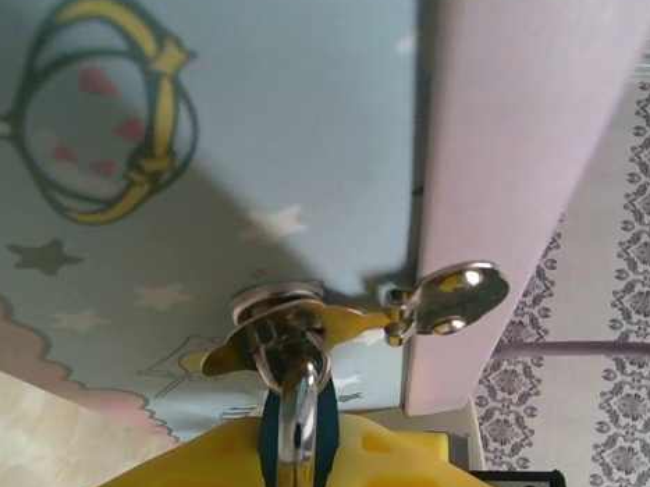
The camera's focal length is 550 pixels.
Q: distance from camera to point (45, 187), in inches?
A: Maybe 1.8 inches.
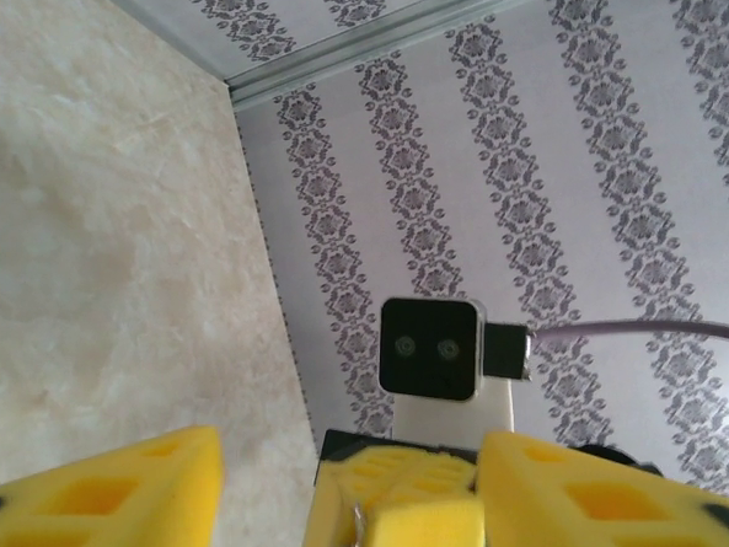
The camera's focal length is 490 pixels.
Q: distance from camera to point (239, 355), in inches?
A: Maybe 20.0 inches.
